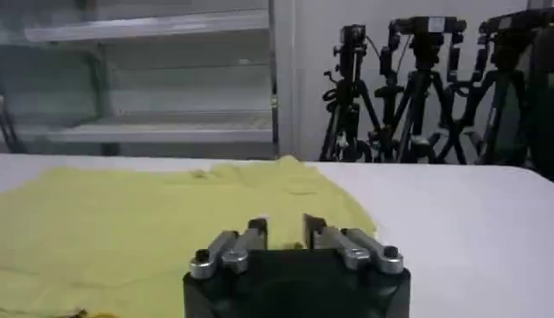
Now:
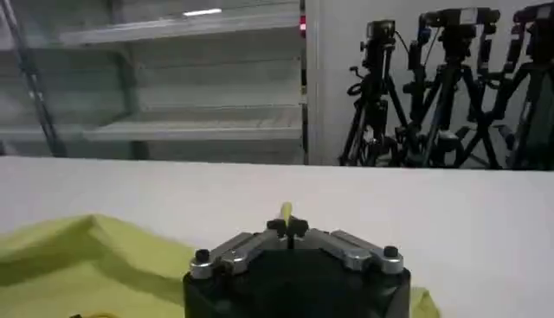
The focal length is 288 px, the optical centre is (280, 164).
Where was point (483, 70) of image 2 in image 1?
[452, 77]
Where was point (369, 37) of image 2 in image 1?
[341, 43]
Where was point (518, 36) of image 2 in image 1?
[484, 46]
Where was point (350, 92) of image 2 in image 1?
[325, 98]
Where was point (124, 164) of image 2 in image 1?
[77, 161]
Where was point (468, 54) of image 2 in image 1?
[437, 61]
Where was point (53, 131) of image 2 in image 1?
[13, 132]
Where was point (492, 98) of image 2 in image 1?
[461, 106]
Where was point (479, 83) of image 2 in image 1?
[449, 90]
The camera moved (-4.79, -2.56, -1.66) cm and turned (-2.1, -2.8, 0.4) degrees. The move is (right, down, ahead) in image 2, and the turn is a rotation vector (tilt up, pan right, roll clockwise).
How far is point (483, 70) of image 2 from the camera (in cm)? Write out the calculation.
Match in image 1: (452, 77)
Lens distortion: small
Corrected for the turn = (452, 77) rotated by (2.1, 2.8, -0.4) degrees = (473, 61)
Disparity in x = 473 - 483 = -10 px
Pixels from centre = 473 - 280 = 193 px
Depth = (focal length * move right - pixels from centre * move ahead) / disparity = (288 * (-4.79) - 193 * (-1.66)) / (-10) = (-1379.52 - (-320.38)) / (-10) = -1059.14 / (-10) = 105.9 cm
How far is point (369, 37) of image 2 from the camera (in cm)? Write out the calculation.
Match in image 1: (341, 43)
Lens distortion: small
Corrected for the turn = (341, 43) rotated by (2.1, 2.8, -0.4) degrees = (356, 28)
Disparity in x = 356 - 369 = -13 px
Pixels from centre = 356 - 280 = 76 px
Depth = (focal length * move right - pixels from centre * move ahead) / disparity = (288 * (-4.79) - 76 * (-1.66)) / (-13) = (-1379.52 - (-126.16)) / (-13) = -1253.36 / (-13) = 96.4 cm
